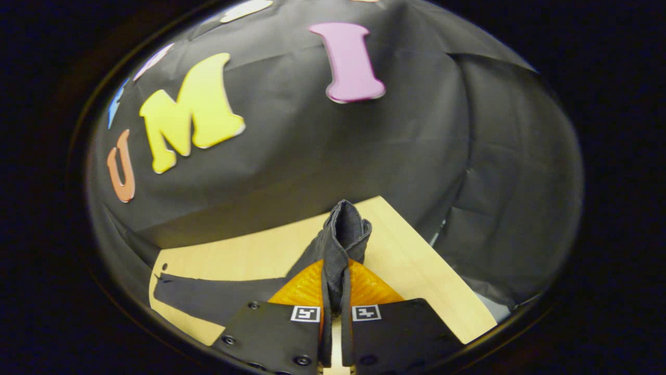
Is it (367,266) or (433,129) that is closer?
(367,266)

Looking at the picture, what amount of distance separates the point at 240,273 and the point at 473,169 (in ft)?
2.80

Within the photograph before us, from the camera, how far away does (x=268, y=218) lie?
46.9cm

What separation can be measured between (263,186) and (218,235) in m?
0.29

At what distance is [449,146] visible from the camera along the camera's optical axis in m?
0.46

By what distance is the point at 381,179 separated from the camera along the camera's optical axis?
1.629 ft

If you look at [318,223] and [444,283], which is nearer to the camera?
[444,283]

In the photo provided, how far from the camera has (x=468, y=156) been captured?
465mm

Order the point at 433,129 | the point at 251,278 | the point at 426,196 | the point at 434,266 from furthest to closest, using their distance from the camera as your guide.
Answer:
the point at 426,196
the point at 433,129
the point at 251,278
the point at 434,266

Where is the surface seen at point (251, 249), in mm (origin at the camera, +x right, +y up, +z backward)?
(-247, -196, -424)

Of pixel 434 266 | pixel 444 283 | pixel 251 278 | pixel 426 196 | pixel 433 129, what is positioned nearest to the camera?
pixel 444 283

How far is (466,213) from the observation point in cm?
52.7

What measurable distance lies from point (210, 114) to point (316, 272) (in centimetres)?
41.9

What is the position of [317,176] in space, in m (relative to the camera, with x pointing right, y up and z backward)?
(-0.045, 0.044, -0.436)

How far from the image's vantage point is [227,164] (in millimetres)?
344

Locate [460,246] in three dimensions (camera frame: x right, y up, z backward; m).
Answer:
(0.581, -0.285, -0.565)

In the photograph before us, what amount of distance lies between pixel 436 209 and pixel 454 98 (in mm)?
491

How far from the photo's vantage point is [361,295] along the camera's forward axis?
0.08 m

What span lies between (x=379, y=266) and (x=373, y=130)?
376 mm

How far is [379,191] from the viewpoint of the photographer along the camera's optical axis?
521mm

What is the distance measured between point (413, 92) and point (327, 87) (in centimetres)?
25.4

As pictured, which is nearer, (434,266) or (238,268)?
(434,266)

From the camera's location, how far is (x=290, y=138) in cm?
36.1
